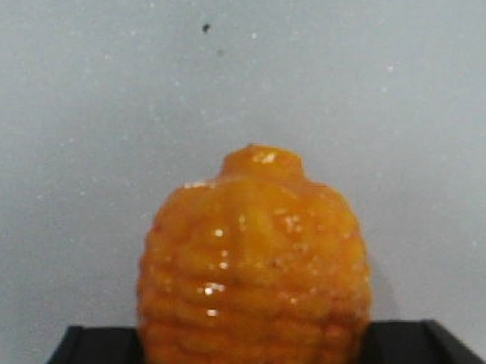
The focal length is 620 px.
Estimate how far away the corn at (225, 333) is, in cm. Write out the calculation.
Real size ≈ 3.9 cm
Edge pixels: (139, 333), (361, 333)
Size in the image = 361 - 139 = 222 px
Distance = focal length · real size / size in the image = 620 · 3.9 / 222 = 10.9 cm
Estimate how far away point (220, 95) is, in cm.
15.3
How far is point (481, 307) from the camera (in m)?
0.149
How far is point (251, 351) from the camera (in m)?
0.102
